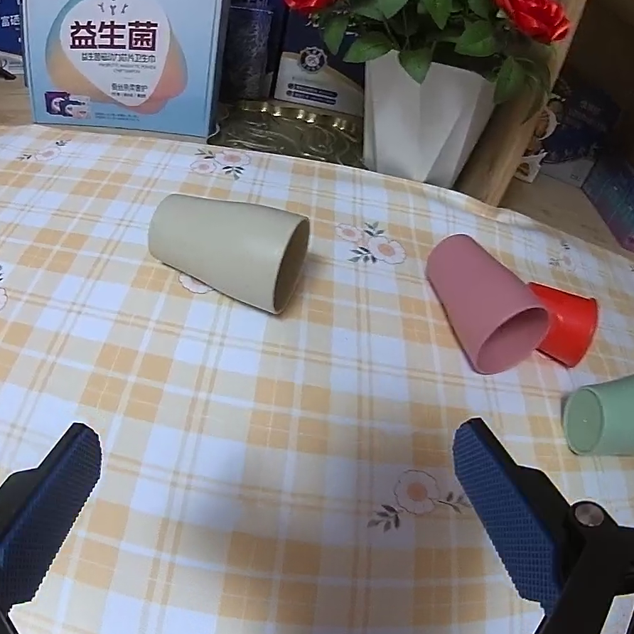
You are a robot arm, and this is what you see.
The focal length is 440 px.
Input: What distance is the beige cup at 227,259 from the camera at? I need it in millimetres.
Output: 284 millimetres
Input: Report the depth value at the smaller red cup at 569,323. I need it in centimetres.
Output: 30.0 centimetres
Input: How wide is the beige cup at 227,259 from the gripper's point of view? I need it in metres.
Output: 0.062 metres
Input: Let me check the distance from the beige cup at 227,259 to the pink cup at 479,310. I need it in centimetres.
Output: 18.1 centimetres
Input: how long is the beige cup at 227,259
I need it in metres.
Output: 0.119 metres
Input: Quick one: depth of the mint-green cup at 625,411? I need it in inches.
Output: 9.3 inches
